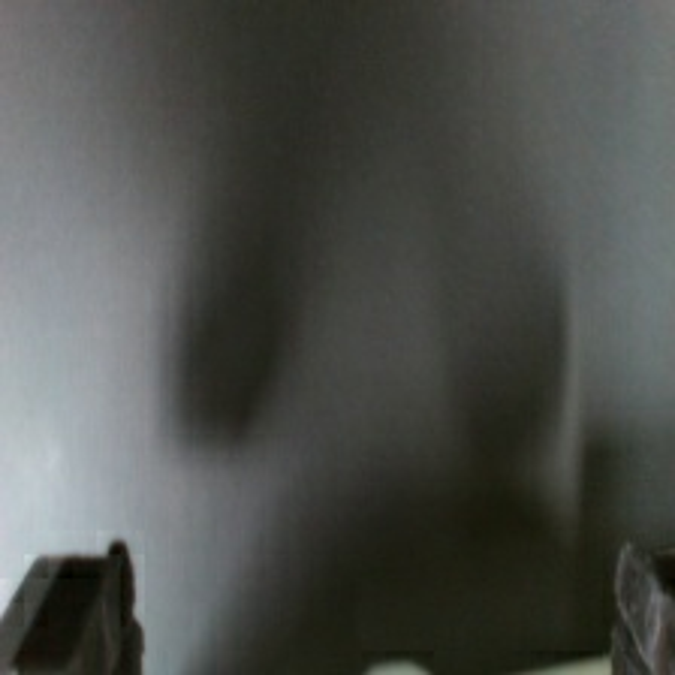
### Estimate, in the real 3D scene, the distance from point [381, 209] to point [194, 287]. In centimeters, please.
roughly 3.5 centimeters

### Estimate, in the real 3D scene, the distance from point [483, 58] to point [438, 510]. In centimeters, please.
roughly 5.1 centimeters

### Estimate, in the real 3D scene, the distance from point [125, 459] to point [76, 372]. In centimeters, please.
roughly 1.3 centimeters

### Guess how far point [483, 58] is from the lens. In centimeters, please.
roughly 8.1 centimeters

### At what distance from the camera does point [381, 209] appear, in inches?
roughly 3.4 inches

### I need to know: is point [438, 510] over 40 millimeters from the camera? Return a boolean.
true

